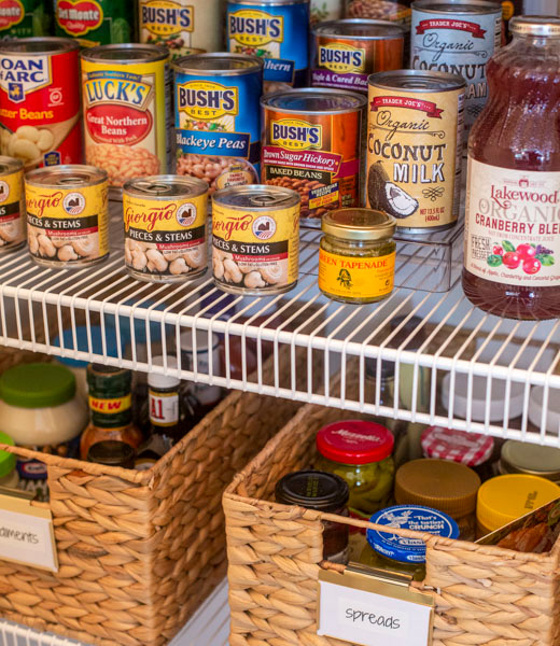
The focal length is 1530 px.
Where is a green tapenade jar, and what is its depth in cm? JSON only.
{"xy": [357, 255], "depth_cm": 114.9}
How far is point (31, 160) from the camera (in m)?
1.336
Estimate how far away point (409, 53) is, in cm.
134.0
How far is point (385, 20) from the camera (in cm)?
135.5
